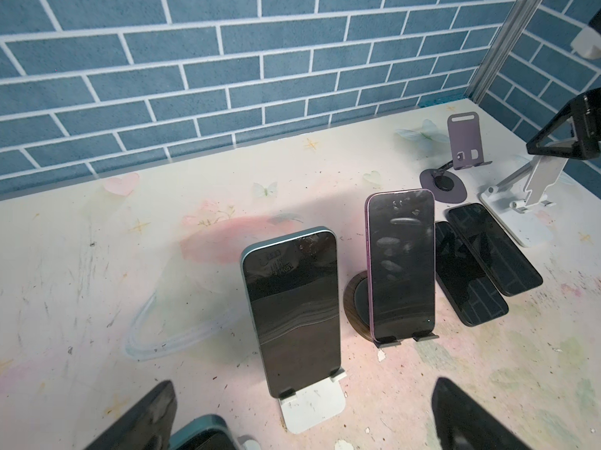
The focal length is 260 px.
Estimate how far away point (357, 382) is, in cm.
28.4
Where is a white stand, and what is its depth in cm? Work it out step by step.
Location: (312, 406)
Endpoints: (283, 419), (343, 391)
Apparent span = sqrt((343 - 283)^2 + (419 - 391)^2) = 66 px
Actual span ≈ 6.5 cm
Depth = focal length * actual span / apparent span = 260 * 6.5 / 66 = 25.6 cm
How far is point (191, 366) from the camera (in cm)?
28.0
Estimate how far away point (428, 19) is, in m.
0.475
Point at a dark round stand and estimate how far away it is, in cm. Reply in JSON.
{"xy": [356, 304], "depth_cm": 32.1}
